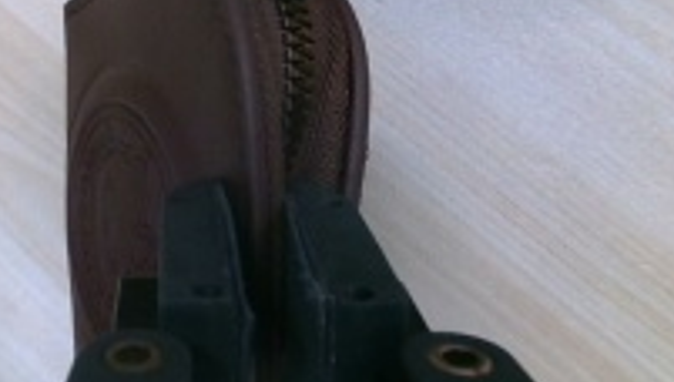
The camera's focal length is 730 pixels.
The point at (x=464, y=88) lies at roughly 7.5in from the camera.
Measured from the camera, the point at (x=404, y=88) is 7.5in away.
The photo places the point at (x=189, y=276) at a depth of 3.2in.
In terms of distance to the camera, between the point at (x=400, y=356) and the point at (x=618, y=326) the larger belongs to the point at (x=618, y=326).
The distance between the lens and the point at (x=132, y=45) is 5.7in.
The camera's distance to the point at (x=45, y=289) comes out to 7.6in.
